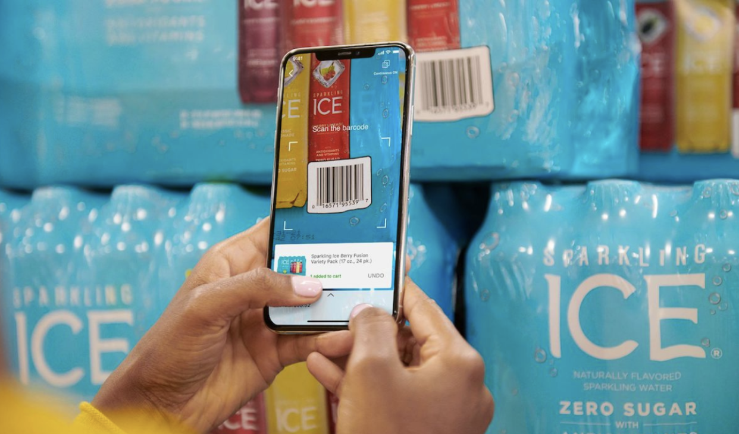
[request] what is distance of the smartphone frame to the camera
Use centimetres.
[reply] 60.9
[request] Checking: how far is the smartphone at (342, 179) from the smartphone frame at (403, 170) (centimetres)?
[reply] 3.6
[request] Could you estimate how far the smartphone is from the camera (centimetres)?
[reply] 62.5
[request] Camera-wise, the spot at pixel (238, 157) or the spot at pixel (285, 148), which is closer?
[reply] spot at pixel (285, 148)
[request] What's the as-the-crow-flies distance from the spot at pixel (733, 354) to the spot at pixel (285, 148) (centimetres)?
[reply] 29.3
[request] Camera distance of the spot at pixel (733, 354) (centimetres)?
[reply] 70.0
